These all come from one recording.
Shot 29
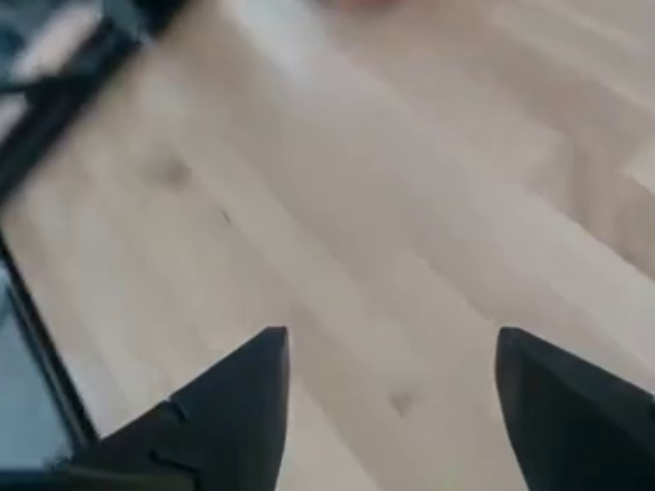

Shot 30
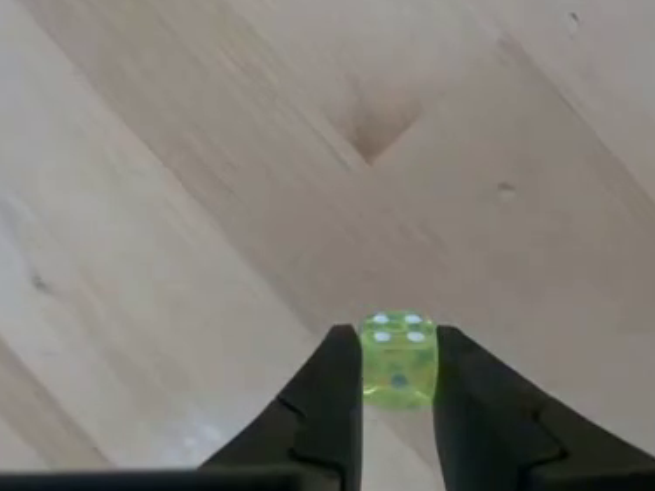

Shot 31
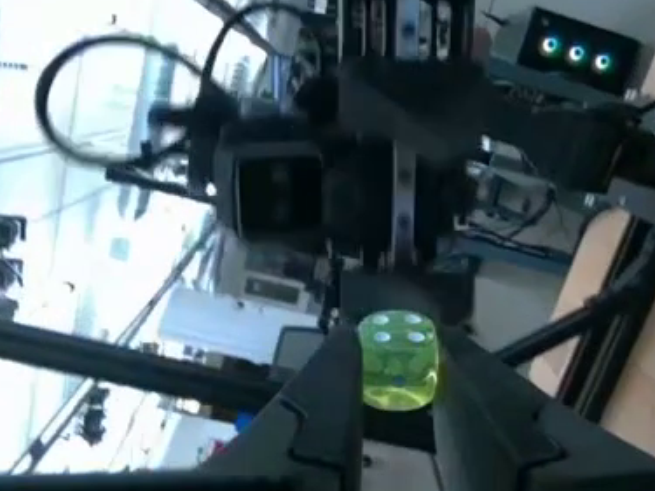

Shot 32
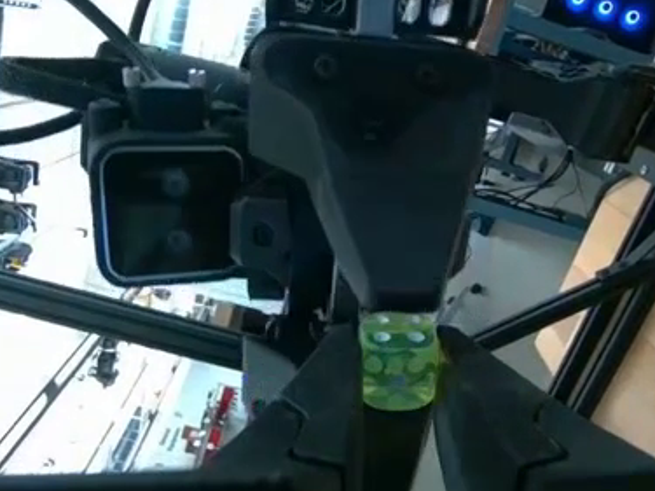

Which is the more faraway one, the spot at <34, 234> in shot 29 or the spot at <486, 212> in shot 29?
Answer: the spot at <34, 234> in shot 29
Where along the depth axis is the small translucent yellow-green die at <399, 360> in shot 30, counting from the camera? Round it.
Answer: 4 inches
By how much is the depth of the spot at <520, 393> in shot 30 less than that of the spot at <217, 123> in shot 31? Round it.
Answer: 7 inches
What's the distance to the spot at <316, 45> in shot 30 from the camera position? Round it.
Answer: 6 inches
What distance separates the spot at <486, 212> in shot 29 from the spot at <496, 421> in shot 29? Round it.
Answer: 6 inches
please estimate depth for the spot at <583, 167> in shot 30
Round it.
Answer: 5 inches
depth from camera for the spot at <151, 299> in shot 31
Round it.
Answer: 191 inches
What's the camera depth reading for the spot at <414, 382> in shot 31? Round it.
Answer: 4 inches
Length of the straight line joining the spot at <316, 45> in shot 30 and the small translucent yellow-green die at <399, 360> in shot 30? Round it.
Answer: 4 inches
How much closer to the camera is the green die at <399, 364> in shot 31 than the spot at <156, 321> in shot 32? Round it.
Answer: 21 inches
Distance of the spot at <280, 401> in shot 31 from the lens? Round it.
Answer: 3 inches
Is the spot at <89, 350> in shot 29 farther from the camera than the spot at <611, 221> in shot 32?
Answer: nope
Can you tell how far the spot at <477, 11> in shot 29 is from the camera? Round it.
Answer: 19 inches
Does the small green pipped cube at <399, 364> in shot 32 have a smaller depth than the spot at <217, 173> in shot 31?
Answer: yep
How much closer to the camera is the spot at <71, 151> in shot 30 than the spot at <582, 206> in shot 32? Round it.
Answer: 72 inches
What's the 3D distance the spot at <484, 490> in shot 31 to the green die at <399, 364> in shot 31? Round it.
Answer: 1 inch
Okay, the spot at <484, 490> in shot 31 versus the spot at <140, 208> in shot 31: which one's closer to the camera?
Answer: the spot at <484, 490> in shot 31
